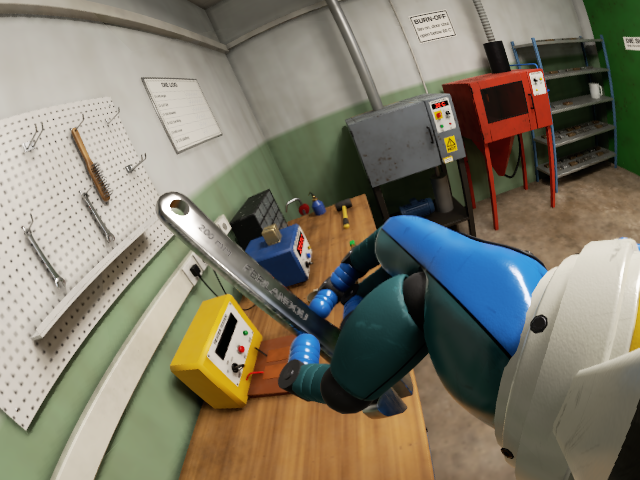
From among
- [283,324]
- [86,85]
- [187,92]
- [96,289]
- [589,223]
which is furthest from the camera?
[589,223]

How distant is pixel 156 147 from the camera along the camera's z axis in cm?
102.6

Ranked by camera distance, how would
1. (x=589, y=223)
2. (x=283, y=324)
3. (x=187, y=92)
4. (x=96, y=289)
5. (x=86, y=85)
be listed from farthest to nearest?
(x=589, y=223) → (x=187, y=92) → (x=86, y=85) → (x=96, y=289) → (x=283, y=324)

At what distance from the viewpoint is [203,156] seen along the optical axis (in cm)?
140.3

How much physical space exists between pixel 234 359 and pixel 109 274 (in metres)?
0.46

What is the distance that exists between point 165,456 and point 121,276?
22.29 inches

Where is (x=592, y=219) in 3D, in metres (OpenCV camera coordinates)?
(2.521, -0.190, 1.697)

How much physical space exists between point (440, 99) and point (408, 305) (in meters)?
2.14

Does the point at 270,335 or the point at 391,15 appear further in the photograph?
the point at 391,15

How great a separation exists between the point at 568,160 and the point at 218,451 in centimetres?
396.1

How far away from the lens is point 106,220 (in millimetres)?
677

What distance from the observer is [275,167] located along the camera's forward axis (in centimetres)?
264.3

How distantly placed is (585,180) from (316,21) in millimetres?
3393

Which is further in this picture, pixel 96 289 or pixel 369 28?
pixel 369 28

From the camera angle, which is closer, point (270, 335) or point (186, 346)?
point (186, 346)

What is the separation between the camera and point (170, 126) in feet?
3.75

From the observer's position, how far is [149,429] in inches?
22.43

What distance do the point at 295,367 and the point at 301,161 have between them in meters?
2.73

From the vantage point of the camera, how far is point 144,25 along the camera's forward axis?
38.02 inches

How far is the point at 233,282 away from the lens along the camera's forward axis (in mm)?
139

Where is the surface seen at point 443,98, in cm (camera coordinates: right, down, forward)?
(90.7, -103.9, 172.9)

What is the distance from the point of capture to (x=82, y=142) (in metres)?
0.60

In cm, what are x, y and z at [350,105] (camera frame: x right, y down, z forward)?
(28.8, -127.1, 241.8)
